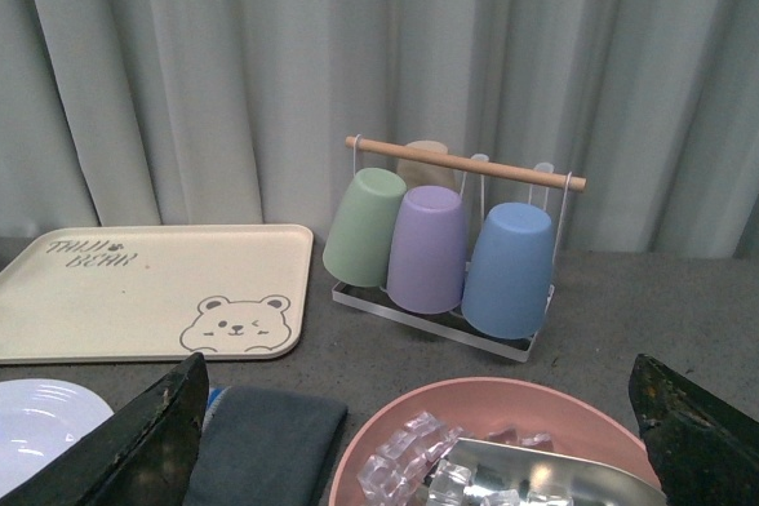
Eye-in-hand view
If the hand keeps moving straight where it points, how far until the fingertips are level with the pink bowl at x=384, y=439, in meters? Roughly is fine.
0.15m
how about the pink bowl at x=384, y=439, up or down from the gripper axis in the gripper cam?
down
